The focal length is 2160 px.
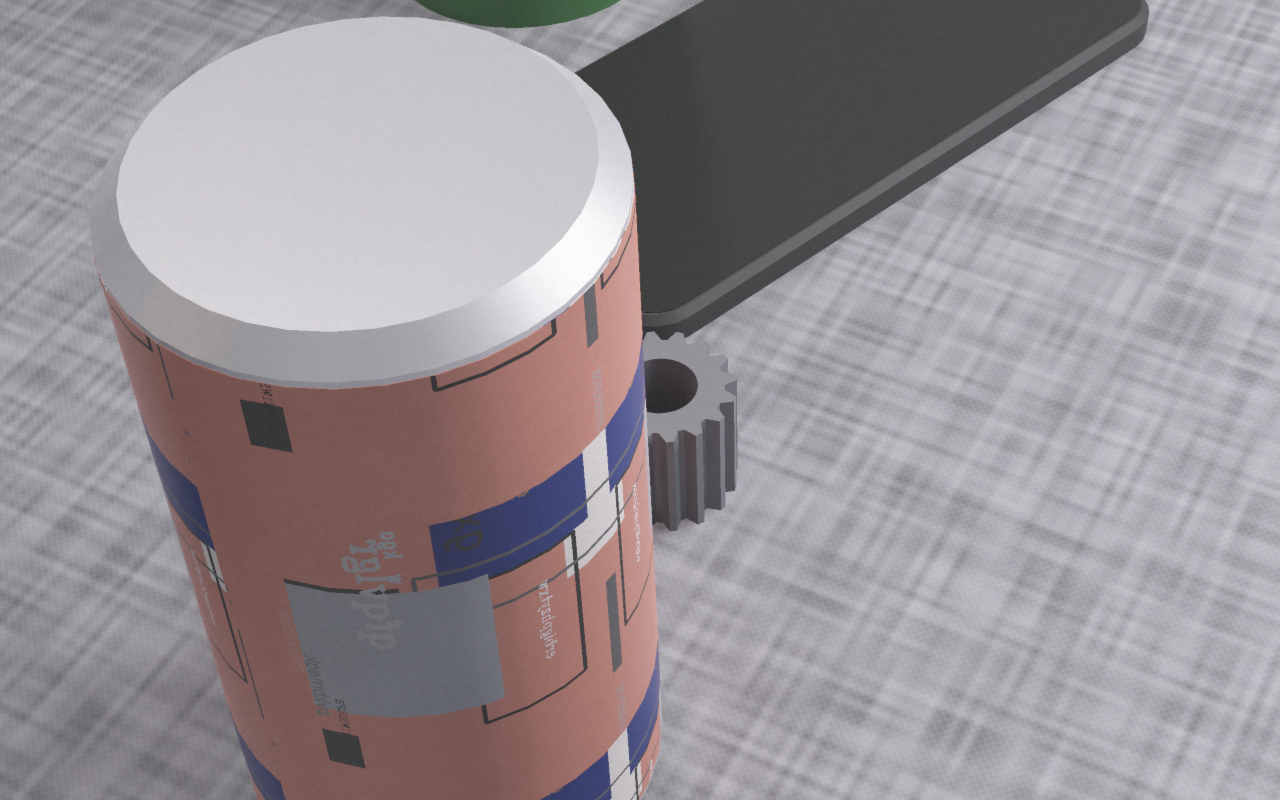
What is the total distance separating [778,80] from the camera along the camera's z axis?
449 millimetres

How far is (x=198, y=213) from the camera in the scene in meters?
0.254

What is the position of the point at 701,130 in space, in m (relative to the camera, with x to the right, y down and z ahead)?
(0.013, -0.055, 0.439)

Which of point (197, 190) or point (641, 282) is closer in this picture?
point (197, 190)

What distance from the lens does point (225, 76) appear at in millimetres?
272

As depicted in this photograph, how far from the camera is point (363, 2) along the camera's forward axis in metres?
0.487

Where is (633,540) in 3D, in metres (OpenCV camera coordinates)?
(-0.001, 0.019, 0.293)

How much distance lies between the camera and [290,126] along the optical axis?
0.265 m

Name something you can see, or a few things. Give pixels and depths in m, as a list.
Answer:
- can (399, 408): 0.244 m

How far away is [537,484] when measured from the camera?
0.263 m

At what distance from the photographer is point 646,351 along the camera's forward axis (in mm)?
375

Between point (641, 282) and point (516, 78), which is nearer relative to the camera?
point (516, 78)

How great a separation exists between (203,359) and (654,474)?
138 mm

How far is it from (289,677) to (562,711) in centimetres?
3.8

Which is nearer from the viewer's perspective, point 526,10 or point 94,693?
point 94,693

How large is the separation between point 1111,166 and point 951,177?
0.033 metres

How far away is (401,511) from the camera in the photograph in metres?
0.256

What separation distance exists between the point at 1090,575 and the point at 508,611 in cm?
13.0
